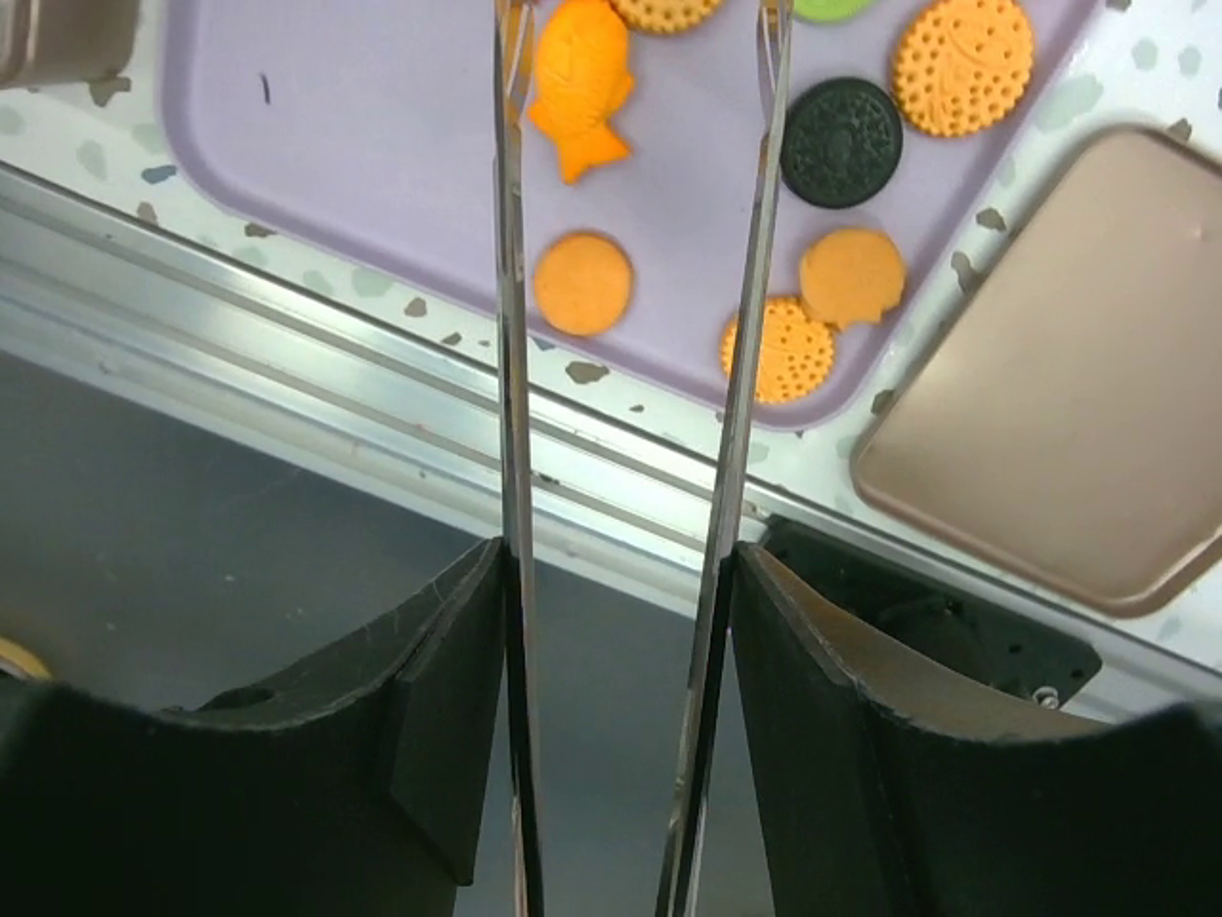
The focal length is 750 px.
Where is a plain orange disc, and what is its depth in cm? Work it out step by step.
Pixel: (579, 283)
Endpoints: (584, 232), (584, 337)
Apparent size = 337 − 232 = 105 px
Real size ≈ 4.3 cm
Depth = focal length × real size / apparent size = 750 × 4.3 / 105 = 30.7 cm
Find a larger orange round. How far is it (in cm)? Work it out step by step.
Pixel: (963, 60)
Endpoints: (892, 69), (1032, 69)
Apparent size = 1032 − 892 = 140 px
Real size ≈ 4.8 cm
Depth = focal length × real size / apparent size = 750 × 4.8 / 140 = 25.7 cm
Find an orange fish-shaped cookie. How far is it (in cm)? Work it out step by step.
Pixel: (579, 86)
Endpoints: (535, 87), (627, 94)
Apparent size = √((627 − 535)² + (94 − 87)²) = 92 px
Real size ≈ 3.3 cm
Depth = focal length × real size / apparent size = 750 × 3.3 / 92 = 26.9 cm
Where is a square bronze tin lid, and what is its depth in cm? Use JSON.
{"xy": [1033, 383], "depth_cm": 33.2}
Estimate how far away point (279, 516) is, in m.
0.39
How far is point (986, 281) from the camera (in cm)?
30.4
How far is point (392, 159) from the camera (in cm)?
30.1
